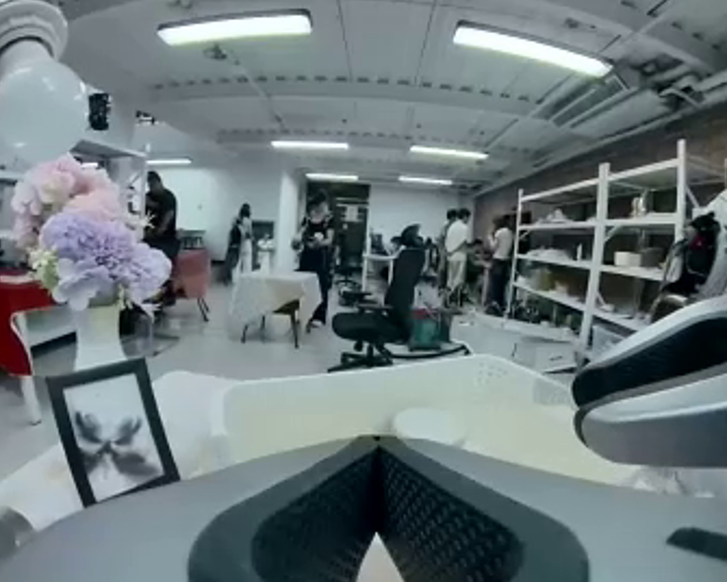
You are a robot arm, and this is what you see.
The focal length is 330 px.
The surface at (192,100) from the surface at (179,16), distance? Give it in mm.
They're about 1723 mm apart.
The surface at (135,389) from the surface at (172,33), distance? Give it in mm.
They're about 2773 mm apart.
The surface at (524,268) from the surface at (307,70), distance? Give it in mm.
They're about 3796 mm apart.
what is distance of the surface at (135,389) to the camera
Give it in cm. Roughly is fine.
About 32 cm from the camera.
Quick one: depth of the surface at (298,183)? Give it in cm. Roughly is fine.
The surface at (298,183) sits about 488 cm away.
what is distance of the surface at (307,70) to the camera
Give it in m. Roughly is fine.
The surface at (307,70) sits about 3.15 m away.
